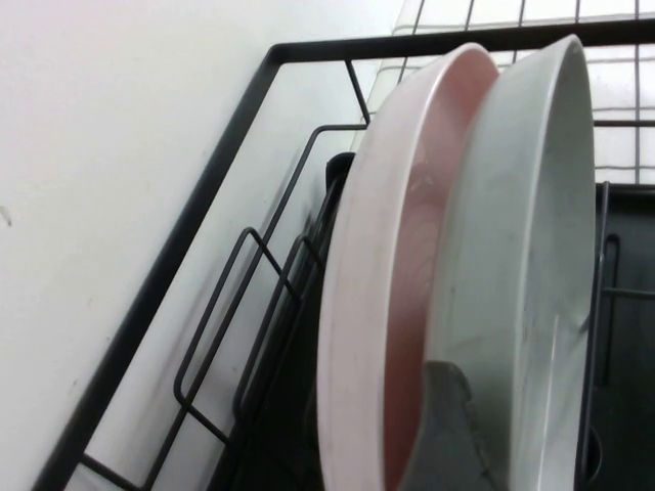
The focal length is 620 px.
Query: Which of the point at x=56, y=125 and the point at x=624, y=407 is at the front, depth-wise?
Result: point at x=56, y=125
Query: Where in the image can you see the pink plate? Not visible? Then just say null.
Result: x=379, y=297
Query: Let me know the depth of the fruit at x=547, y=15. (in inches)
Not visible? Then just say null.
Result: null
